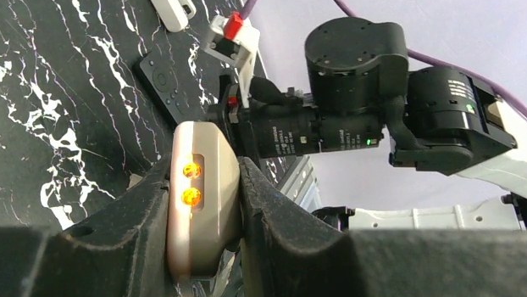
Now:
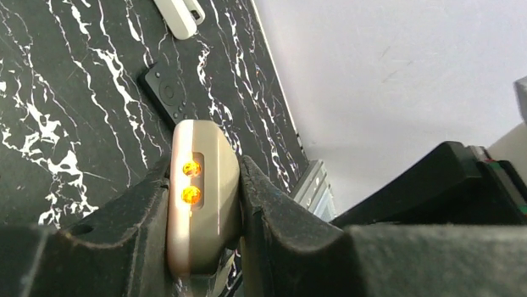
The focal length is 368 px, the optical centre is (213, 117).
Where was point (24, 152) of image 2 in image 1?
[28, 126]
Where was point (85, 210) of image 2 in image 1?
[84, 184]
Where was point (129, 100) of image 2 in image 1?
[124, 85]
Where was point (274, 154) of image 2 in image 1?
hidden
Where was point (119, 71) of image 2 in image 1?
[115, 58]
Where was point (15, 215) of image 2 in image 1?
[20, 183]
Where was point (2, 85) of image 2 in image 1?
[8, 64]
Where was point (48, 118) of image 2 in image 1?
[50, 97]
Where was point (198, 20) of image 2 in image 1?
[189, 15]
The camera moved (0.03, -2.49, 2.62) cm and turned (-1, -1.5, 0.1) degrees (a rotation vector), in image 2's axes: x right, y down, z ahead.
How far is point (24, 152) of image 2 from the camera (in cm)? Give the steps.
In image 1: (28, 126)
Lens distortion: small
Without the rotation = (28, 126) rotated by (1, 1.5, -0.1) degrees = (40, 120)
Parallax in y = 120 - 152 = -32 px
Pixels from centre = 120 - 117 = 3 px
Depth = (focal length * move down - pixels from centre * move ahead) / parallax = (368 * (-2.49) - 3 * 2.62) / (-32) = (-916.32 - 7.86) / (-32) = -924.18 / (-32) = 28.9 cm
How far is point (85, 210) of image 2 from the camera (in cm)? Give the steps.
In image 1: (84, 184)
Lens distortion: small
Without the rotation = (84, 184) rotated by (1, 1.5, -0.1) degrees = (95, 177)
Parallax in y = 177 - 210 = -33 px
Pixels from centre = 177 - 117 = 60 px
Depth = (focal length * move down - pixels from centre * move ahead) / parallax = (368 * (-2.49) - 60 * 2.62) / (-33) = (-916.32 - 157.2) / (-33) = -1073.52 / (-33) = 32.5 cm
